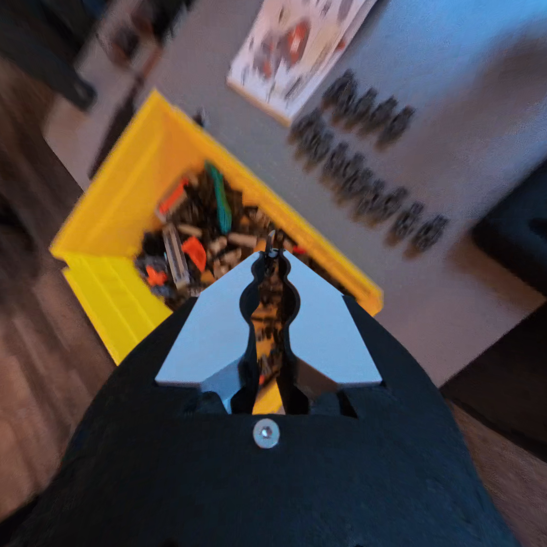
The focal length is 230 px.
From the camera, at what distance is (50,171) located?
1633 mm

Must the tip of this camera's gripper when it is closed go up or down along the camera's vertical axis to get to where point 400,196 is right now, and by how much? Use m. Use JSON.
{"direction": "up", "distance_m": 0.065}

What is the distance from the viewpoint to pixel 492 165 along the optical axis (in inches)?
8.49

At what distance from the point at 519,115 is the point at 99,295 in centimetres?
46.0

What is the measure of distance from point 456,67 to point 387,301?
245 millimetres

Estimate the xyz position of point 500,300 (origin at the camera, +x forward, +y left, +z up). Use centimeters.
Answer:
(20.7, -20.5, -2.4)

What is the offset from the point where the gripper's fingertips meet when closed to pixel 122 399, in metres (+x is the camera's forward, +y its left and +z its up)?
(-0.092, 0.039, -0.048)

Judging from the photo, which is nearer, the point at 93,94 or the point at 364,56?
the point at 364,56

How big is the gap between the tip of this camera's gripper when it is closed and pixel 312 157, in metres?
0.174

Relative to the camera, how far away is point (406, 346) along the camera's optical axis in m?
0.230

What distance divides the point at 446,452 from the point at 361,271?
0.693 ft

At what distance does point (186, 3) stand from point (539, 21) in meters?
0.455

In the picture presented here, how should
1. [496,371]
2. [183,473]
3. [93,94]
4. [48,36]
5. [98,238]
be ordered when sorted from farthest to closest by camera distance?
[48,36], [93,94], [496,371], [98,238], [183,473]

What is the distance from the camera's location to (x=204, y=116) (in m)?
0.323

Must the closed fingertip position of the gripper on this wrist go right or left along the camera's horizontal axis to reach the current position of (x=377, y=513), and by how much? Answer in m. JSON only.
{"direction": "right", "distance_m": 0.019}

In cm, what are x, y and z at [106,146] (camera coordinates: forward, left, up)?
(36.2, 26.3, 20.0)

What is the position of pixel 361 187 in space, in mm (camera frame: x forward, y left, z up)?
(249, -95, 94)

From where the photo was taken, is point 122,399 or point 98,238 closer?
point 122,399

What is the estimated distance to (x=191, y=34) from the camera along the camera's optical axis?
1.133ft

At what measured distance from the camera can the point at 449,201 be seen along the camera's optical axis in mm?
226

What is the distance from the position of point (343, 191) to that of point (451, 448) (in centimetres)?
24.9

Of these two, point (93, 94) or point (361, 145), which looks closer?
point (361, 145)

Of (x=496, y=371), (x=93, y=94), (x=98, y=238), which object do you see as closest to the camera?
(x=98, y=238)

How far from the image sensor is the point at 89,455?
0.165ft

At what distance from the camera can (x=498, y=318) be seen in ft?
0.679

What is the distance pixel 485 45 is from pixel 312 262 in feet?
0.877

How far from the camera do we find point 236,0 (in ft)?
1.055
